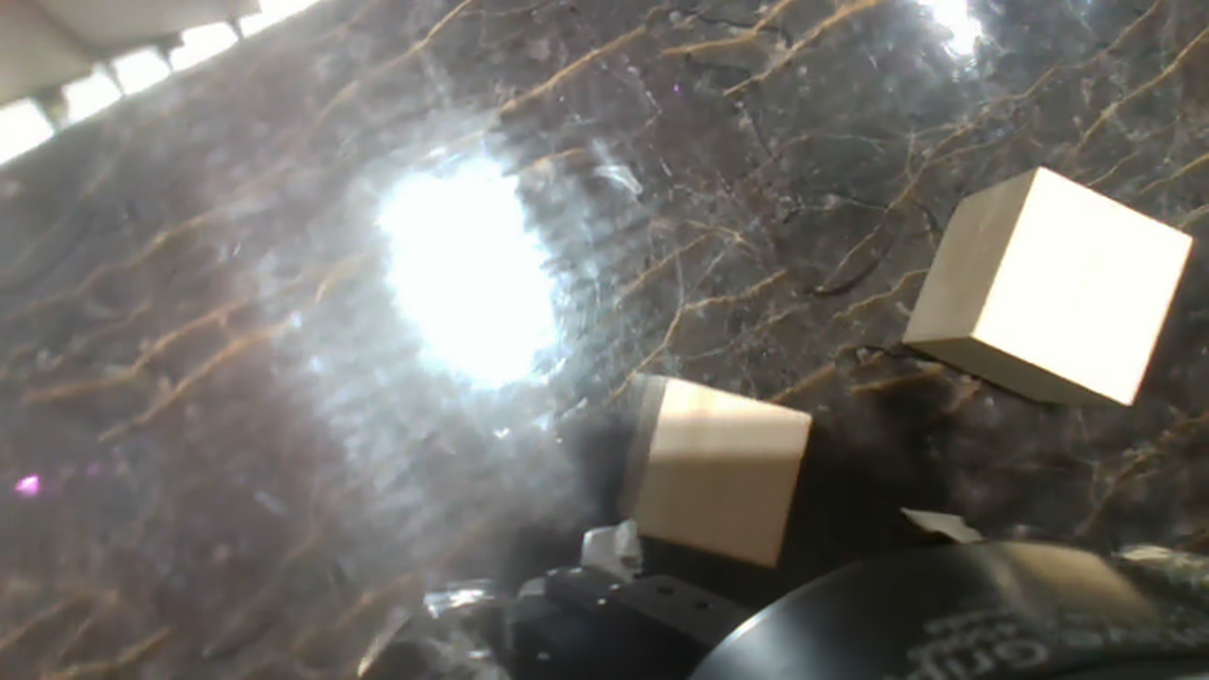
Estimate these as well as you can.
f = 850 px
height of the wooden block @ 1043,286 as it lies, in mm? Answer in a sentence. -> It stands 59 millimetres high.
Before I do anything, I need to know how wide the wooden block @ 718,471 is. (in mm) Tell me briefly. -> Close to 51 millimetres.
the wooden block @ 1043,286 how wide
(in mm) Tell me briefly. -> Roughly 77 millimetres.
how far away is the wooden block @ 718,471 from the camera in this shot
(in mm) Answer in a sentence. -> That's 273 millimetres.
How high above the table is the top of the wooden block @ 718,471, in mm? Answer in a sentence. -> Its top is 49 millimetres up.
